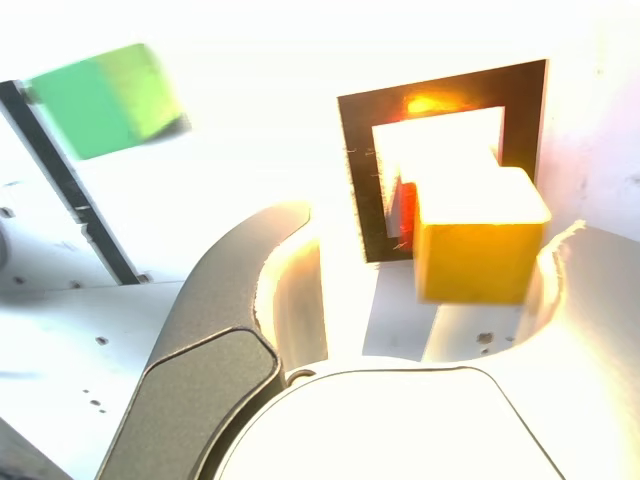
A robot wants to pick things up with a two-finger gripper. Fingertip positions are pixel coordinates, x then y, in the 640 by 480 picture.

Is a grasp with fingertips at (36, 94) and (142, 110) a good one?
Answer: No

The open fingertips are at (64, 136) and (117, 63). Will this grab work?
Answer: No

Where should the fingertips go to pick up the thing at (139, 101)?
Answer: [[120, 161], [139, 17]]

